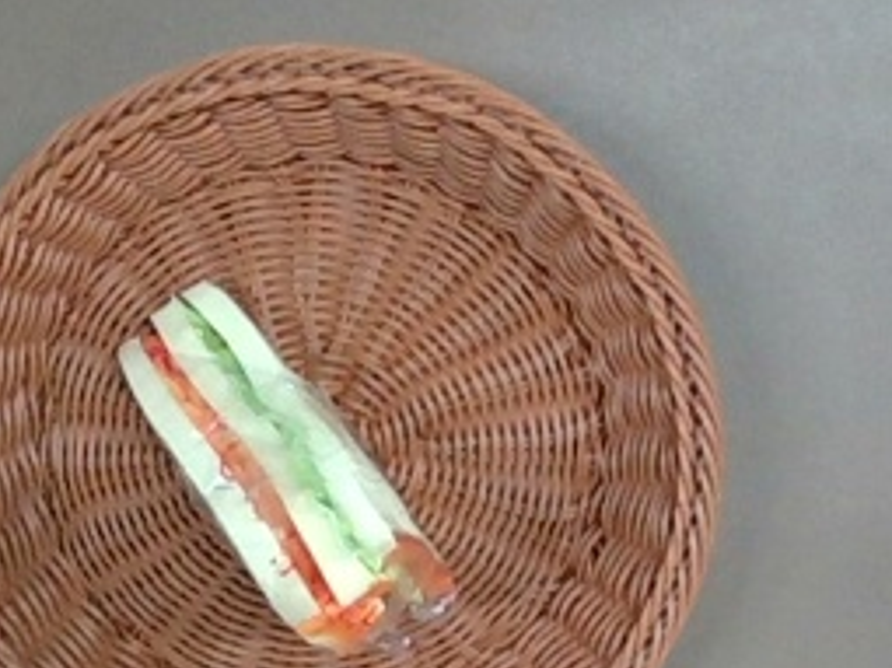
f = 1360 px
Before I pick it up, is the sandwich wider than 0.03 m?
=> Yes.
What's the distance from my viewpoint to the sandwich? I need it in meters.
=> 0.449 m.
